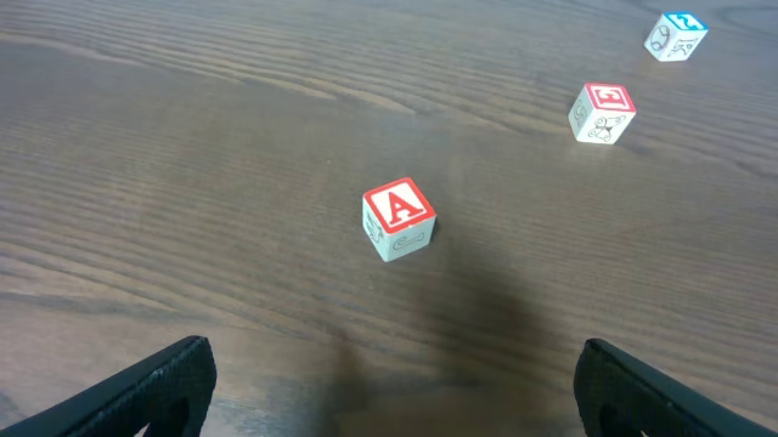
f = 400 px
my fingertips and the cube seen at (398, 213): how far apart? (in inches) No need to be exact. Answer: about 5 inches
